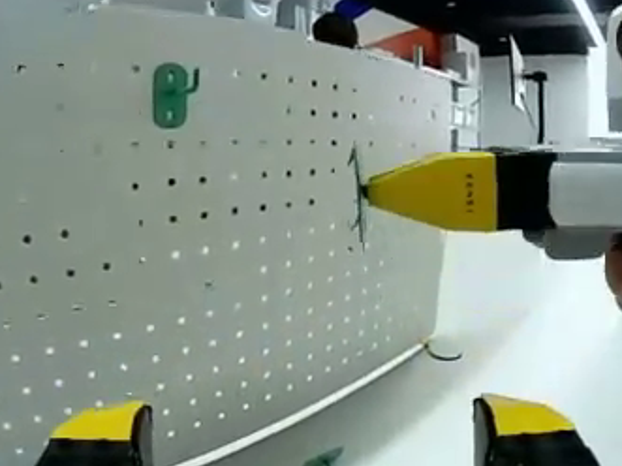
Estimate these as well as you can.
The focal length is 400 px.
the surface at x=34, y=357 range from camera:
20.8 cm
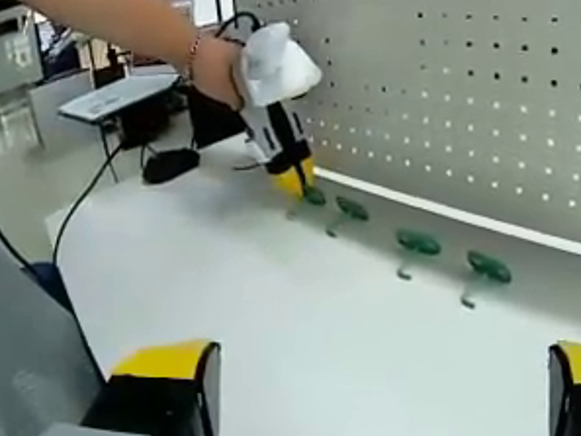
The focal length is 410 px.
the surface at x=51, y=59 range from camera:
425.1 cm
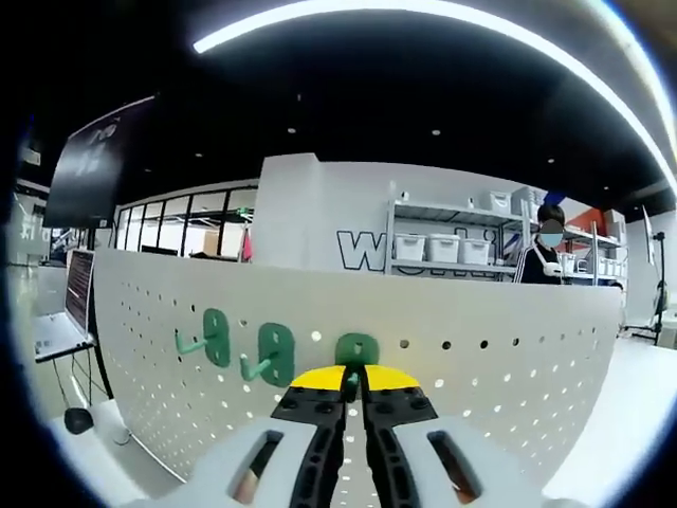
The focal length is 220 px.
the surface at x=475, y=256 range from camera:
195.2 cm
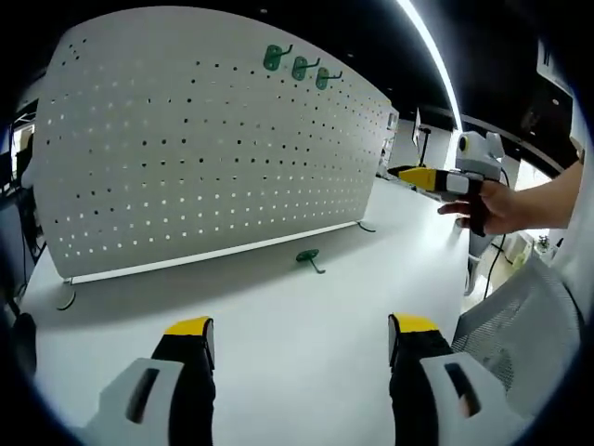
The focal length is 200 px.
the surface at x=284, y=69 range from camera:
22.2 cm
